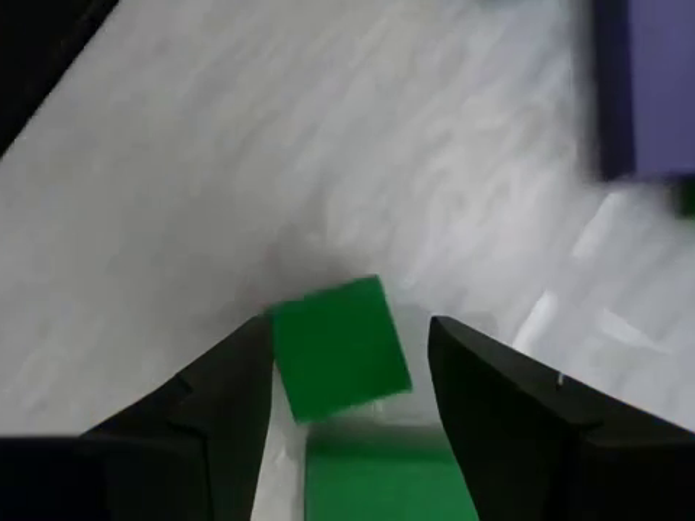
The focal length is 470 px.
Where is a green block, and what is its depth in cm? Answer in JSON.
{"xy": [340, 362], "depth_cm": 12.0}
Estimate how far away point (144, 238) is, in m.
0.15
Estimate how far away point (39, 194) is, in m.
0.15
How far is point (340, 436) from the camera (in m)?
0.14
